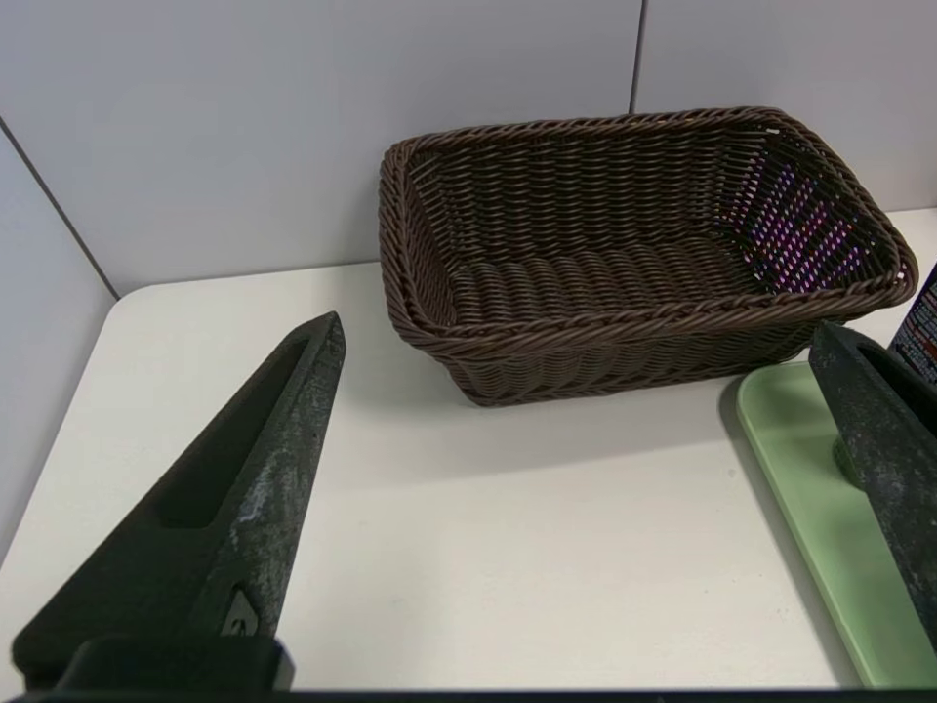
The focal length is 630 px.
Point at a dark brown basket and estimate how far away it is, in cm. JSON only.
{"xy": [626, 252], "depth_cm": 49.4}
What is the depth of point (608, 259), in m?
0.488
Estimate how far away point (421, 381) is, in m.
0.422
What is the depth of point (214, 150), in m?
0.420
